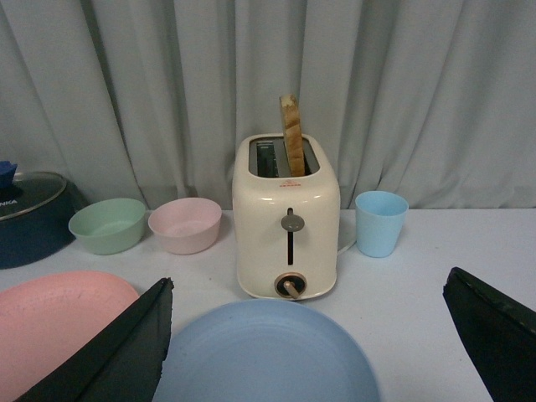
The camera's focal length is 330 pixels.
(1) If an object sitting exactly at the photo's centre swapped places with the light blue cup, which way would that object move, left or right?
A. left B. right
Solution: B
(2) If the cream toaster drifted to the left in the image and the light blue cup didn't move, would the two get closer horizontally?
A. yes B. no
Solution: B
